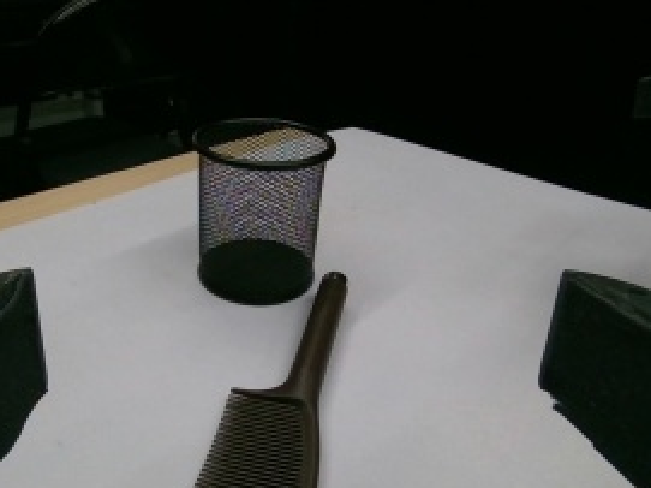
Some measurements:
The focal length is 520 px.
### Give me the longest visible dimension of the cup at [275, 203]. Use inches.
5.1 in

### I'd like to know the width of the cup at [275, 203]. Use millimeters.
74 mm

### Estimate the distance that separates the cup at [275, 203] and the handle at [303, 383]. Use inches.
4.3 in

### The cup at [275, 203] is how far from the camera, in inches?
12.2 in

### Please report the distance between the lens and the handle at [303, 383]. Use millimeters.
268 mm

